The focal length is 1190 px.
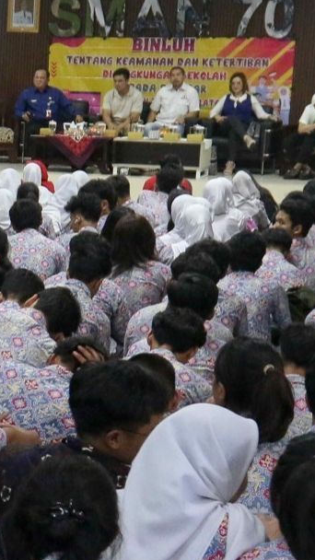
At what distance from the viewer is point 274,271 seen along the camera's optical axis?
5.59 metres

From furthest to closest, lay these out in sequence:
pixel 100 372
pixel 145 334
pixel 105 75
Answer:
pixel 105 75, pixel 145 334, pixel 100 372

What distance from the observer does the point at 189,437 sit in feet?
7.52

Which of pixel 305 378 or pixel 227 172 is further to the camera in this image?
pixel 227 172

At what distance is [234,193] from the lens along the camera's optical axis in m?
8.57

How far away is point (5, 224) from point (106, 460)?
4816mm

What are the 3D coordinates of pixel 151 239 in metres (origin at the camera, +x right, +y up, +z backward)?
(-0.03, 0.18, -5.38)

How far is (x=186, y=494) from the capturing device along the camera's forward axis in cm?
226

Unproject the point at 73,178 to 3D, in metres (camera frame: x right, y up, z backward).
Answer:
(-0.60, 0.72, -8.60)

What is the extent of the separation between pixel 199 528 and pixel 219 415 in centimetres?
22

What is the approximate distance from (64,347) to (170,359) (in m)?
0.35

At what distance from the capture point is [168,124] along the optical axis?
13.5 metres

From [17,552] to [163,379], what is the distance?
1118 millimetres

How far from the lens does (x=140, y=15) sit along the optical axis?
14.8 meters

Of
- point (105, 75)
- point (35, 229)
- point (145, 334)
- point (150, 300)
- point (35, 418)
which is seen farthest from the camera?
point (105, 75)

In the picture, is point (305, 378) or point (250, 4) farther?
point (250, 4)

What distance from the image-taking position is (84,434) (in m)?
2.91

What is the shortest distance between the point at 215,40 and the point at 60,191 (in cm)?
666

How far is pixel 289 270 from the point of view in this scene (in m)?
5.64

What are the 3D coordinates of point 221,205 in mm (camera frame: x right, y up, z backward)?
(428, 493, -8060)

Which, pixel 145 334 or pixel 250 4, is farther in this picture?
pixel 250 4

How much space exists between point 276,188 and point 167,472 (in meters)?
10.1

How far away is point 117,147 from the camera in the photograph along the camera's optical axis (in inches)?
518
